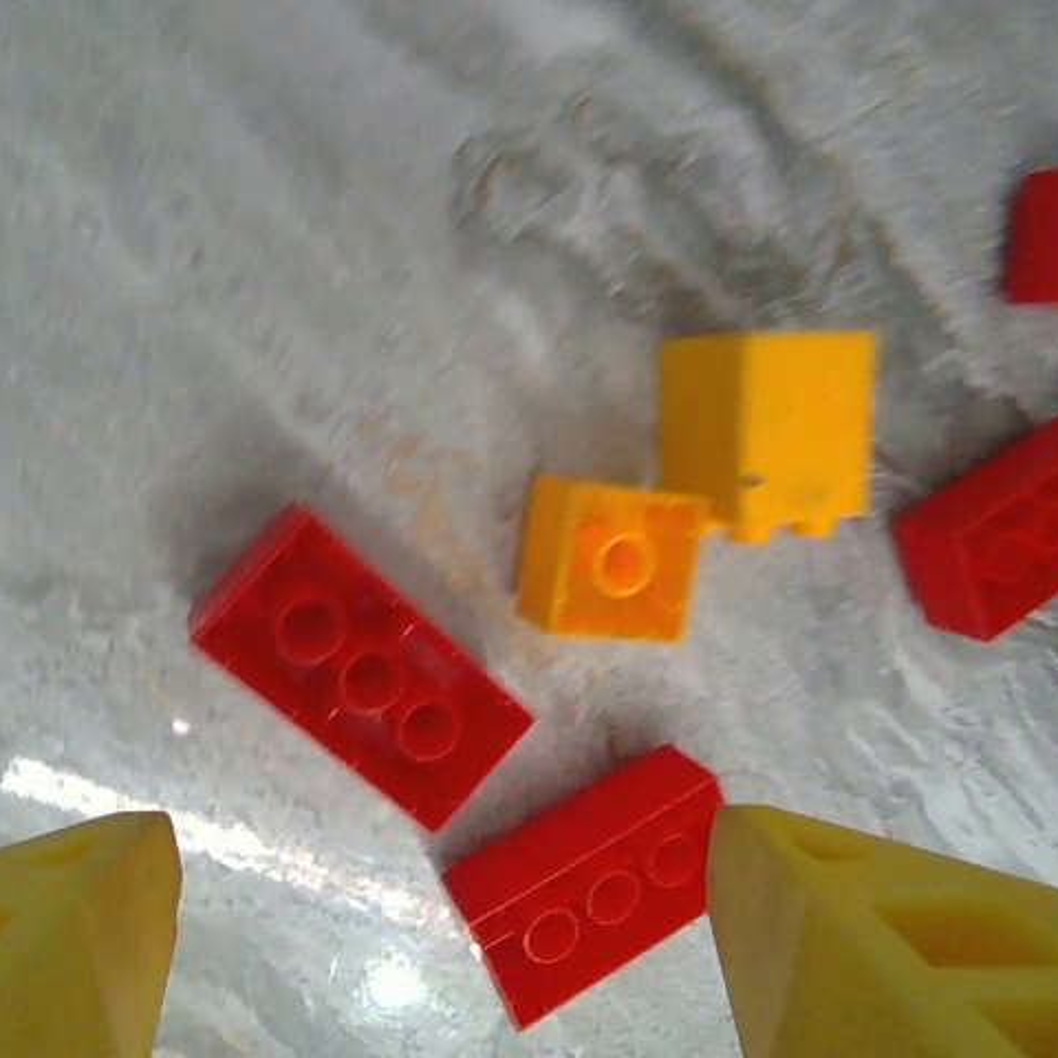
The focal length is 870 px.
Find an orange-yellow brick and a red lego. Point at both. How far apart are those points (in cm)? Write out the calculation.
Orange-yellow brick: at (609, 549), depth ~ 18.0 cm
Red lego: at (565, 898), depth ~ 18.7 cm
Gap in the image plane ~ 7.6 cm
Depth gap = 18.7 - 18.0 = 0.7 cm
Distance = sqrt(gap in the image plane**2 + depth gap**2) = sqrt(7.6**2 + 0.7**2) = 7.6 cm
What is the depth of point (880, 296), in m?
0.21
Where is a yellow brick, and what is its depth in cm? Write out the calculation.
Pixel: (765, 413)
Edges: (767, 333), (767, 541)
Apparent size = 541 - 333 = 208 px
Physical size ~ 4.2 cm
Depth = focal length * physical size / apparent size = 870 * 4.2 / 208 = 17.6 cm
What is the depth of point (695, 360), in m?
0.18
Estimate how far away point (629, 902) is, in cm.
19.1
